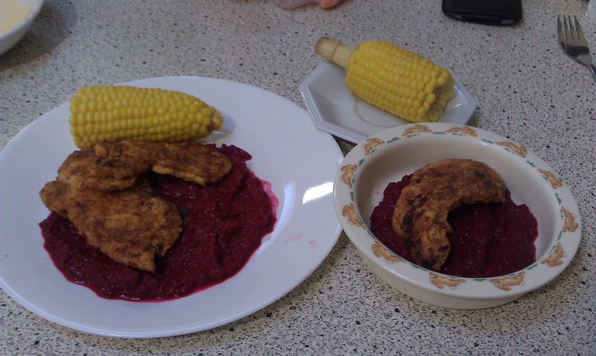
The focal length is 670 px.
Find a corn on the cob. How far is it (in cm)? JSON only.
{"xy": [139, 116], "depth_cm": 48.7}
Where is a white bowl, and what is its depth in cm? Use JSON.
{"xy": [455, 144], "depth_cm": 46.5}
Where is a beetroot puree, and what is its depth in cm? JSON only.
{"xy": [195, 249], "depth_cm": 44.7}
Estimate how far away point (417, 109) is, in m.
0.517
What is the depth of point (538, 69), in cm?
61.3
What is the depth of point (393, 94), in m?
0.525
